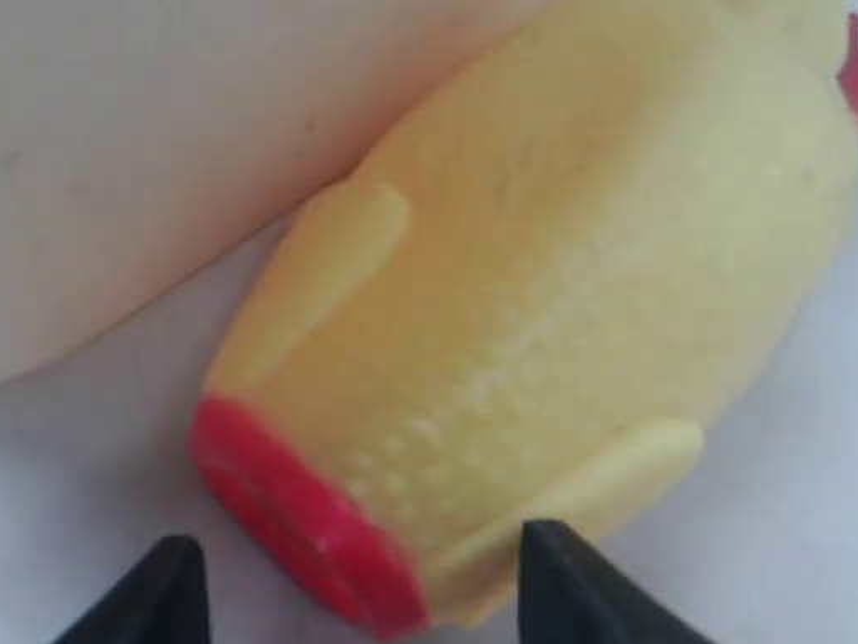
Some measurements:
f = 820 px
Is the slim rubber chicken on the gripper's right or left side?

Right

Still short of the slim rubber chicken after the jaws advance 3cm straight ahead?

No

